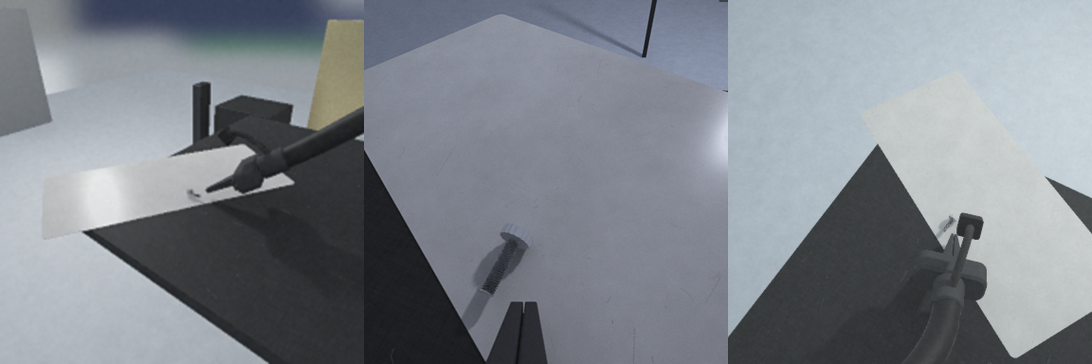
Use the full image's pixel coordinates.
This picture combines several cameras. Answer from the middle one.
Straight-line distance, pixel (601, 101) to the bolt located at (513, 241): 15.9 cm.
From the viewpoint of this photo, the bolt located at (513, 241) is 14.4 cm away.
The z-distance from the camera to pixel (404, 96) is 28.5 cm.
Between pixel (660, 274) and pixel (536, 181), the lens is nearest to pixel (660, 274).
